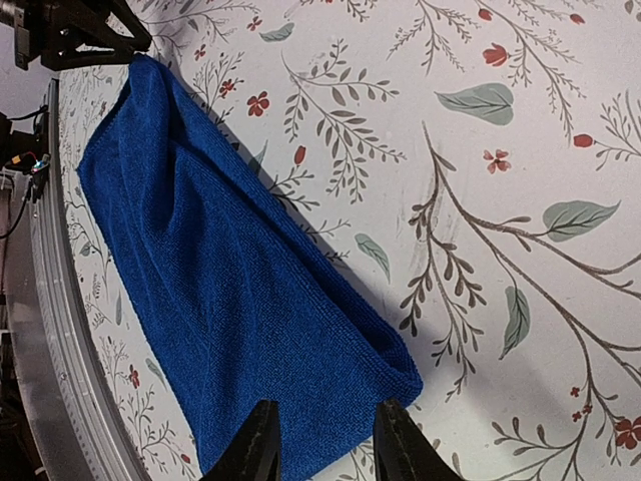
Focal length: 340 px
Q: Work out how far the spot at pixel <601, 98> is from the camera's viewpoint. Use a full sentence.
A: The spot at pixel <601, 98> appears at a camera distance of 0.097 m.
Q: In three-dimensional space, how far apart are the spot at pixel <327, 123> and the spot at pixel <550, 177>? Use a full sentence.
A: The vector from the spot at pixel <327, 123> to the spot at pixel <550, 177> has a length of 0.104 m.
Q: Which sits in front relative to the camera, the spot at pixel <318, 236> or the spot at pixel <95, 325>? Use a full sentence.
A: When the spot at pixel <318, 236> and the spot at pixel <95, 325> are compared by distance to the camera, the closer is the spot at pixel <318, 236>.
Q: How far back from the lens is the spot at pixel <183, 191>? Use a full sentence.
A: The depth of the spot at pixel <183, 191> is 0.187 m.
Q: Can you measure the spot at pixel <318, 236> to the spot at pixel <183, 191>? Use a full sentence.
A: The distance separating the spot at pixel <318, 236> and the spot at pixel <183, 191> is roughly 0.089 m.
